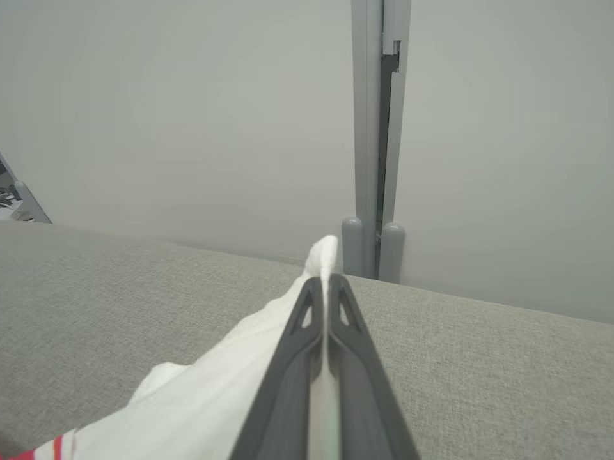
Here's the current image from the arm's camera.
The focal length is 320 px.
[INFO] camera range to the spot at x=118, y=151: 71.5 cm
[INFO] viewer distance to the spot at x=75, y=131: 73.1 cm
[INFO] the spot at x=390, y=78 / the spot at x=217, y=160 distance: 34.4 cm
[INFO] lens-to-spot at x=318, y=176 distance: 55.6 cm
[INFO] the spot at x=357, y=58 range from camera: 43.6 cm
